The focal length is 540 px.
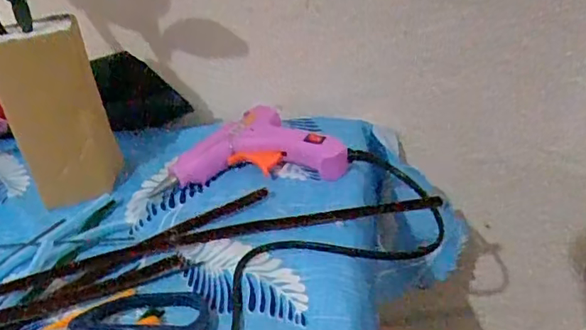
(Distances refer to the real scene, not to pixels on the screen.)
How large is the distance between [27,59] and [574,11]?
39.6 cm

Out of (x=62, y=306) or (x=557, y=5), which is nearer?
(x=62, y=306)

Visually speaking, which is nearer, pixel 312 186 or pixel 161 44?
pixel 312 186

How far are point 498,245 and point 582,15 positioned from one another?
0.23 meters

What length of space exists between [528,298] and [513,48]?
0.909 ft

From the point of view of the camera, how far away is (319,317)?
0.29 meters

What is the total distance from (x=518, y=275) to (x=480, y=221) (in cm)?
7.5

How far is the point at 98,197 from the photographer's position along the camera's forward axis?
1.322ft

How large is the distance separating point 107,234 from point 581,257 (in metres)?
0.44

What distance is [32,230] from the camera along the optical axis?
38.1 centimetres

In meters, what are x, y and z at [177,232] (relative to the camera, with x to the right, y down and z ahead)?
(-0.076, 0.044, 0.351)

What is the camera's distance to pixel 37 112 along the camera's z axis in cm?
37.9

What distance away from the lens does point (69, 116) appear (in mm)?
385

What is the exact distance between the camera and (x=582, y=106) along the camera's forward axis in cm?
46.8

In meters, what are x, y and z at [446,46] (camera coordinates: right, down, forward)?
(0.121, -0.094, 0.441)

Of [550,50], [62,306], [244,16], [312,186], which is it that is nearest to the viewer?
[62,306]

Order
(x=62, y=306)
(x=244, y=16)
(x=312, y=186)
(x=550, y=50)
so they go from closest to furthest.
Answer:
1. (x=62, y=306)
2. (x=312, y=186)
3. (x=550, y=50)
4. (x=244, y=16)

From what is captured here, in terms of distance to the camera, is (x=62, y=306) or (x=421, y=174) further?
(x=421, y=174)

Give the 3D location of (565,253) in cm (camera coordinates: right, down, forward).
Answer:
(25.9, 8.4, 54.3)

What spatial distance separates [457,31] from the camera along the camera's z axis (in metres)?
0.43

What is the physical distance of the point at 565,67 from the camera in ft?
1.47

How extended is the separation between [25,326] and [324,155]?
0.721 ft

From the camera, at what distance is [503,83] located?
46.3cm
